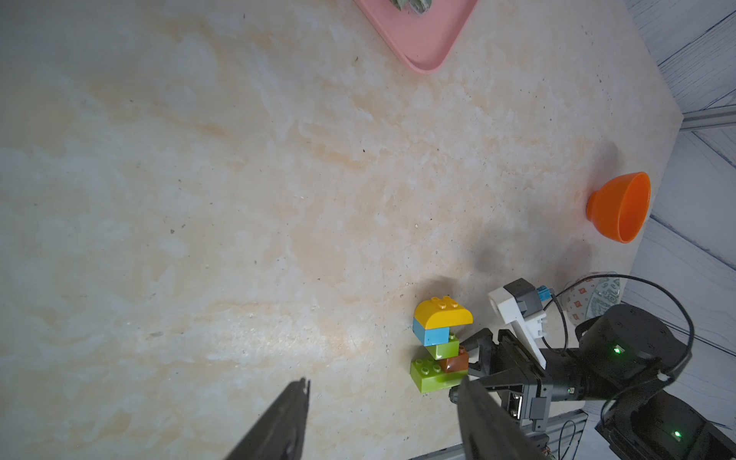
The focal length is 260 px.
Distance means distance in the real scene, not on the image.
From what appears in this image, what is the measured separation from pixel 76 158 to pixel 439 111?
0.290 m

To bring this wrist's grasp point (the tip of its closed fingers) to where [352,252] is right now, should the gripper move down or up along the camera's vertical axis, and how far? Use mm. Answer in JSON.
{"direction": "up", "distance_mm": 40}

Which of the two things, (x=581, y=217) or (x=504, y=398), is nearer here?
(x=504, y=398)

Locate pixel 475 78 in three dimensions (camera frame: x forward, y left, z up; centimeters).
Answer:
(29.0, -11.3, 17.2)

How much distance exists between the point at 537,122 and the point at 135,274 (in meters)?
0.464

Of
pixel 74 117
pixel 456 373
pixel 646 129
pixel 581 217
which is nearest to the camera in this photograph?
pixel 74 117

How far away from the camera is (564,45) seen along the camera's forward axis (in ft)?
1.149

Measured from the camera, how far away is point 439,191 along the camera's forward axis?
0.974ft

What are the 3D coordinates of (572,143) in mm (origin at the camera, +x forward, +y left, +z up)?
(403, -307, 145)

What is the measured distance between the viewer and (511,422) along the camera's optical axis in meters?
0.072

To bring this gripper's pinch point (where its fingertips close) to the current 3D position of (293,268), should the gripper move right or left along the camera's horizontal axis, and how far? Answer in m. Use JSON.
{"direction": "left", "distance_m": 0.075}

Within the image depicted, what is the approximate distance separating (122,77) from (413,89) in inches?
8.75

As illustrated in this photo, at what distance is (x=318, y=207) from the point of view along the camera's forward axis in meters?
0.234

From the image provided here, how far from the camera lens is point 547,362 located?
0.962ft

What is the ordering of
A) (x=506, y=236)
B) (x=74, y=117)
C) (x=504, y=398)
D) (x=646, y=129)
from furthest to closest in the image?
(x=646, y=129)
(x=506, y=236)
(x=504, y=398)
(x=74, y=117)

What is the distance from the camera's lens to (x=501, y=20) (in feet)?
0.959

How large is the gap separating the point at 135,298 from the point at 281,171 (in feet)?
0.444

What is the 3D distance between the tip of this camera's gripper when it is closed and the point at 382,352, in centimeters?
22.0

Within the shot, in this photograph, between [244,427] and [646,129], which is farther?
[646,129]

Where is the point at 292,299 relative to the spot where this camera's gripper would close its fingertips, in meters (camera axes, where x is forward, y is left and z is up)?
(0.145, 0.078, 0.000)

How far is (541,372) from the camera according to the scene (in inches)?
10.80

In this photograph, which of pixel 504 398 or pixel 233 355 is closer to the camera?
pixel 233 355

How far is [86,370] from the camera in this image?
0.180 m

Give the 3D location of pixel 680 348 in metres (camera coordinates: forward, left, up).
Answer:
(0.239, -0.285, -0.093)

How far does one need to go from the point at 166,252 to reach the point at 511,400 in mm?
347

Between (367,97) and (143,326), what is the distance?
9.85 inches

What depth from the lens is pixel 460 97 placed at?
0.286 m
